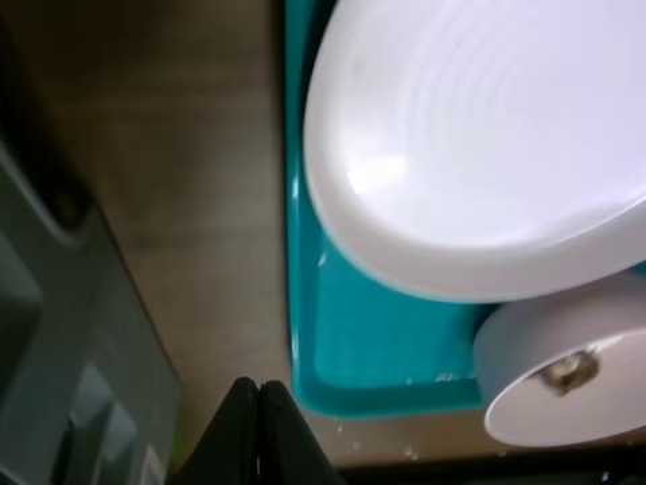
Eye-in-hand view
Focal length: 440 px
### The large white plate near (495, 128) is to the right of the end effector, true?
yes

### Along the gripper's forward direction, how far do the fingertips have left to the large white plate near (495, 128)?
3.9 in

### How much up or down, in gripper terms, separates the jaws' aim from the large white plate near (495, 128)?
1.5 in up

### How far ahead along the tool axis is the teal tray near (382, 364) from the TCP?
5.8 in

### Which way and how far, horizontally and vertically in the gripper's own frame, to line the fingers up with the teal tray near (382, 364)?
3.1 in to the right and 4.7 in down

